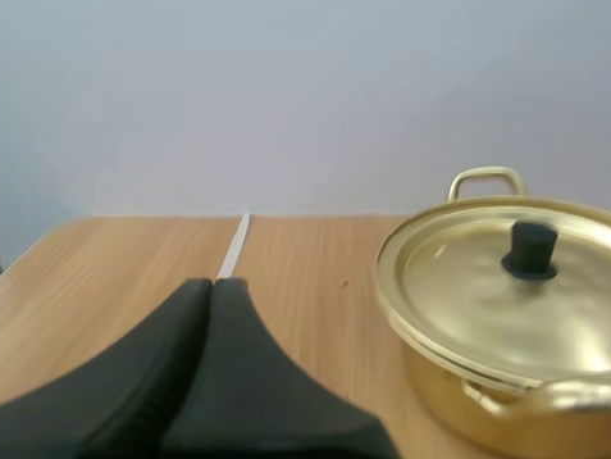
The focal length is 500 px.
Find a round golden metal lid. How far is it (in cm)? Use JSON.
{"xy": [597, 314], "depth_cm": 23.8}
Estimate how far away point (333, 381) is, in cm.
31.4
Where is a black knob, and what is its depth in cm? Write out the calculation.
Location: (527, 260)
Opposite edges: (529, 222), (529, 280)
Apparent span = 280 - 222 = 58 px
Physical span ≈ 3.1 cm
Depth = focal length · physical span / apparent span = 500 · 3.1 / 58 = 26.7 cm
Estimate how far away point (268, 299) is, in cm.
39.7
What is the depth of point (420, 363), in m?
0.260
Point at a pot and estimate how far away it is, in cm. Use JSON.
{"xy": [532, 305], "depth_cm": 24.7}
